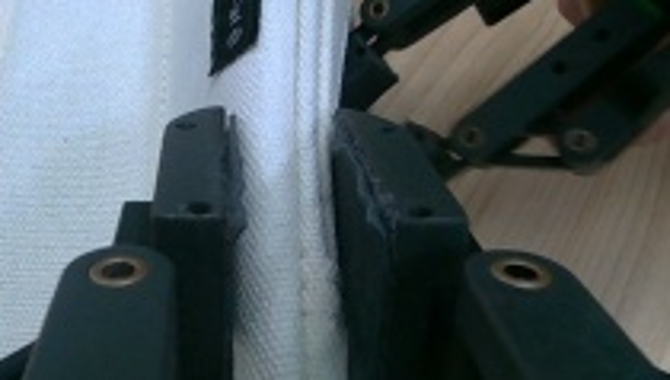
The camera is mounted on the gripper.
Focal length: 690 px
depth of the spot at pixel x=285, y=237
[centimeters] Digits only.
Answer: 10.3
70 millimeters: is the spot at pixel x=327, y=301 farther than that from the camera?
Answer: Yes.
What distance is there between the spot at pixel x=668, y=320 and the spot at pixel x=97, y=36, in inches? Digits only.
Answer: 7.5
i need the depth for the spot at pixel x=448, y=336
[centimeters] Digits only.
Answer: 8.5
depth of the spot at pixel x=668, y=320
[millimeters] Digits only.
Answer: 227
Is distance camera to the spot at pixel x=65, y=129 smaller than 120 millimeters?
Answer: No.
